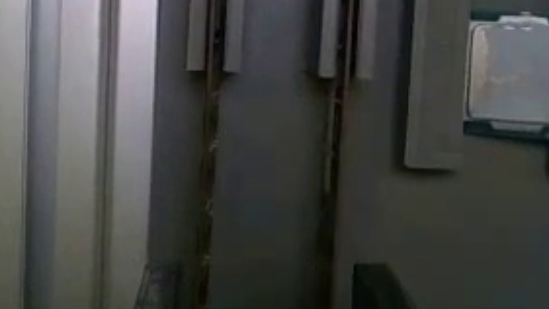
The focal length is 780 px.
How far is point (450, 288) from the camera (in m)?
0.23
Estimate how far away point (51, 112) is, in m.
0.24
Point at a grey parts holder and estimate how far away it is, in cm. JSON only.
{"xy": [546, 249], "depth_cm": 23.5}
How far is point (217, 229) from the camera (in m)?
0.23
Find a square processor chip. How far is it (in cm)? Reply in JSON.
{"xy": [528, 57], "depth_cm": 22.5}
